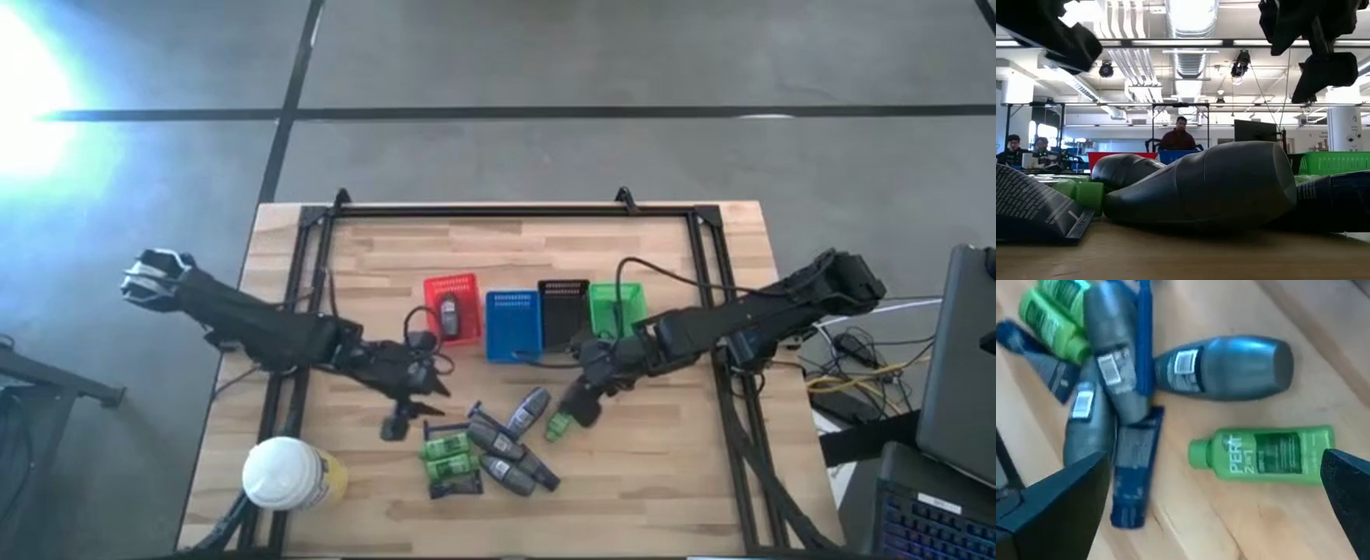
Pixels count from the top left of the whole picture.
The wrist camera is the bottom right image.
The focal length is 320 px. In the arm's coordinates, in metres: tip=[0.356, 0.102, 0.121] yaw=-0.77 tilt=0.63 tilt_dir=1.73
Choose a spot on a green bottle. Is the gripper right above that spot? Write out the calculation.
Green bottle: at (1263, 452)
Where the gripper would land: (1294, 444)
Gap right in the image ≈ -0.019 m
Gap up in the image ≈ -0.006 m
Image right, in the arm's axes = (cos(yaw), sin(yaw)) = (cos(-0.77), sin(-0.77)) = (0.718, -0.696)
Image up, in the arm's axes = (-sin(yaw), cos(yaw)) = (0.696, 0.718)
Move = gap right × image right + gap up × image up = -0.019 × (0.718, -0.696) + (-0.006) × (0.696, 0.718) = (-0.018, 0.009) m
New position = tip + move = (0.356, 0.102) + (-0.018, 0.009) = (0.338, 0.111) m
Distance to move = √((-0.018)² + 0.009²) = 0.02012 m
Lined up (within 0.02 m)? 0.02012 ≥ 0.02, so no
